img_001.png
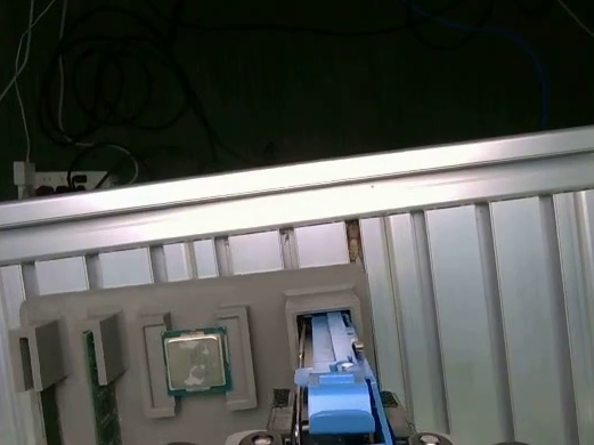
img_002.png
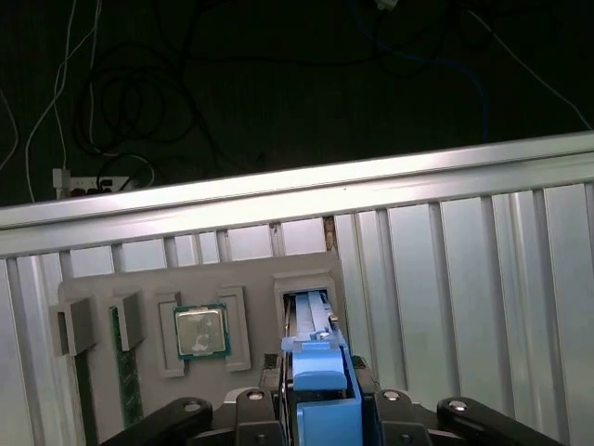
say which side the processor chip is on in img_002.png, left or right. Left
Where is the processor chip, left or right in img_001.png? Left
